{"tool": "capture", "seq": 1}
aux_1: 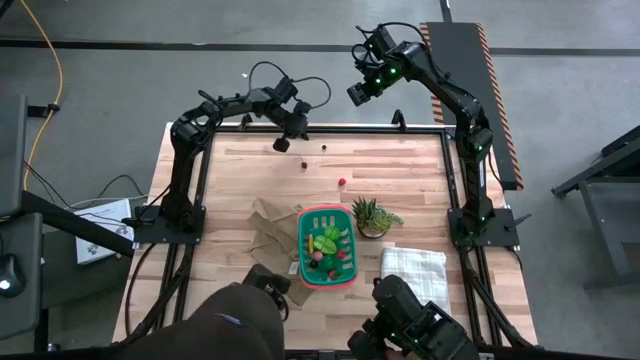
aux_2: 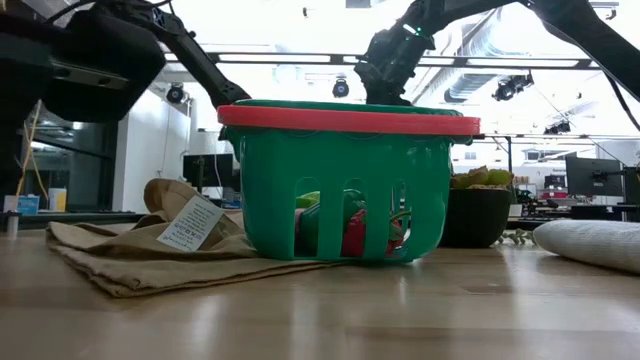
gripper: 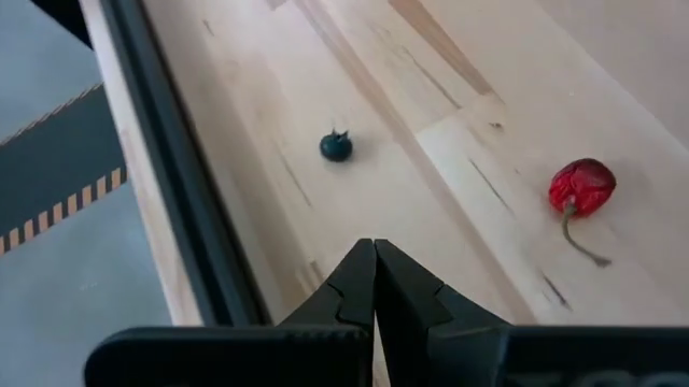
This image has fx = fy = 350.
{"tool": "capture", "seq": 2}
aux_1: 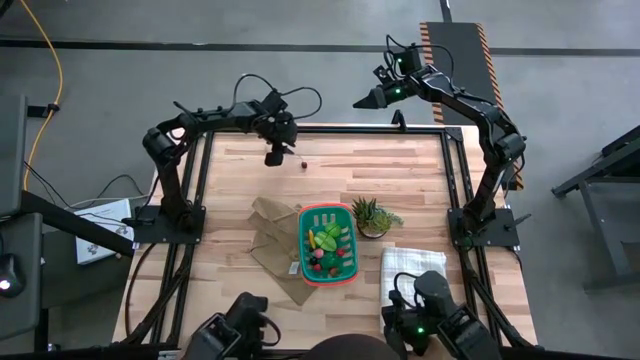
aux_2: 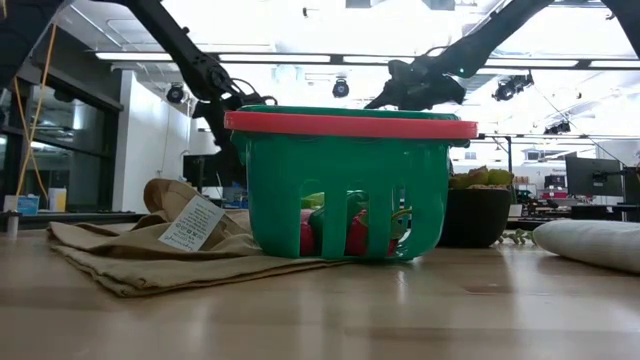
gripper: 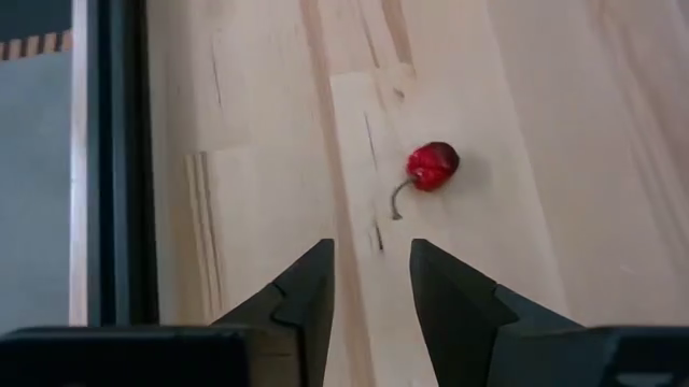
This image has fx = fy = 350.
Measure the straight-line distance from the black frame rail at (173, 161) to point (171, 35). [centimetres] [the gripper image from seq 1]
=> 10.3 centimeters
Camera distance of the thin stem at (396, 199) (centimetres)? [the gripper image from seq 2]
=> 16.3 centimeters
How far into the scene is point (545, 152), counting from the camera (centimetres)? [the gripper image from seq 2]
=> 16.2 centimeters
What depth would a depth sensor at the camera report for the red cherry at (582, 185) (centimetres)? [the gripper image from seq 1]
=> 12.8 centimeters
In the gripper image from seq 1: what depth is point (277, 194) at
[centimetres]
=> 17.0 centimeters
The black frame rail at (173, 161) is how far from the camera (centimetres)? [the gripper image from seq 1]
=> 16.8 centimeters
